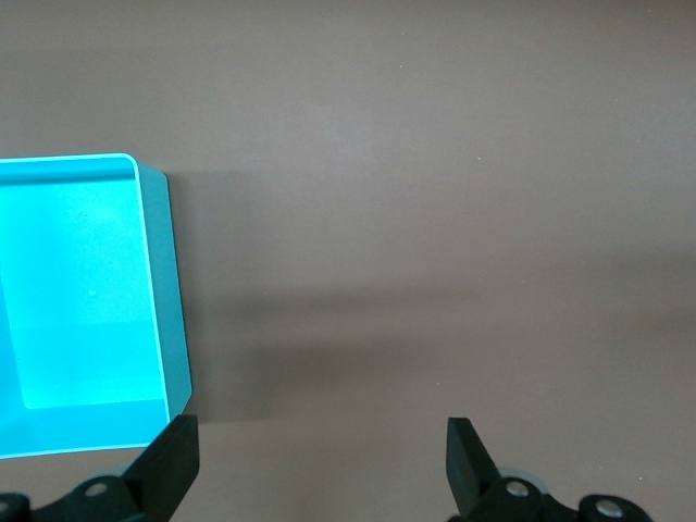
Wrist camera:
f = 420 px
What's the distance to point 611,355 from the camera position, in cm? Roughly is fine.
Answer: Approx. 58 centimeters
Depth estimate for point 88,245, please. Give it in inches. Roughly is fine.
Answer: Approx. 20 inches
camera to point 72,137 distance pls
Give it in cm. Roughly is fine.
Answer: Approx. 50 centimeters
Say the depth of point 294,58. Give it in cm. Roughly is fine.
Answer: Approx. 50 centimeters
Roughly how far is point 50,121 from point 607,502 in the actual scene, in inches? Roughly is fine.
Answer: Approx. 24 inches
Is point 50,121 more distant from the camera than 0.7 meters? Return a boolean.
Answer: False
